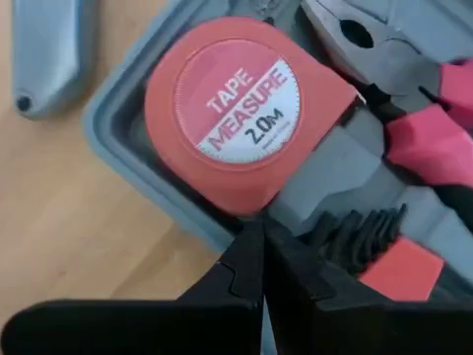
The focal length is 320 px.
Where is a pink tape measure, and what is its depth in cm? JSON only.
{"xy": [247, 102], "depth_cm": 10.0}
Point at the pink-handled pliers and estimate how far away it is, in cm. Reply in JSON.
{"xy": [432, 99], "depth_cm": 11.7}
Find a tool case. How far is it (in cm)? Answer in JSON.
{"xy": [344, 181], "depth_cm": 10.7}
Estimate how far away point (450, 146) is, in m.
0.108
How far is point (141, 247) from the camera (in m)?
0.127
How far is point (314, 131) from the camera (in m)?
0.102
